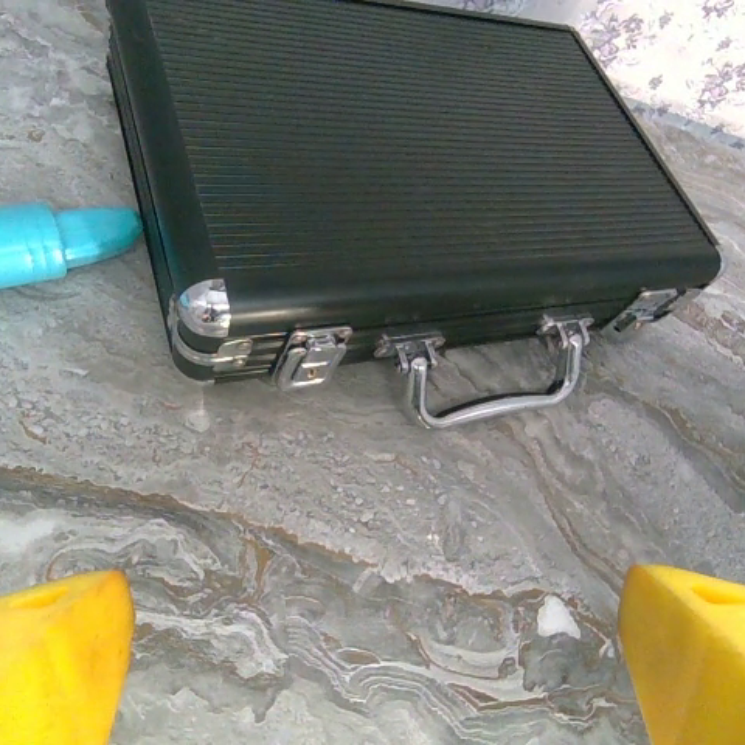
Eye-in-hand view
fingertips to the black case located at (404, 155) along approach axis ... 23.0 centimeters
end effector aim correction toward the black case located at (404, 155) ... Right by 1.4 centimeters, up by 4.1 centimeters
